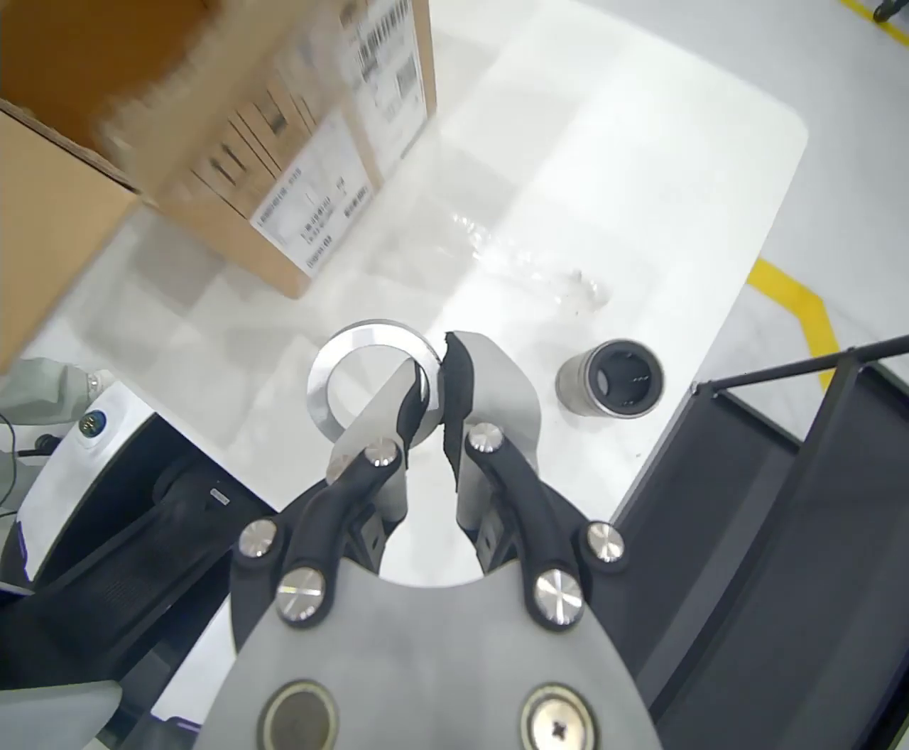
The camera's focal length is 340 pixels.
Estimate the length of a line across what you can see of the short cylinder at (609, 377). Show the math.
True size ≈ 4.9 cm
Endpoints: (607, 417), (612, 340)
Size in pixels = √((612 - 607)² + (417 - 340)²) = 77 px
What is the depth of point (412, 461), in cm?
28.4
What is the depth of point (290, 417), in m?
0.30
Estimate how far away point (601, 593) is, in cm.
6.2
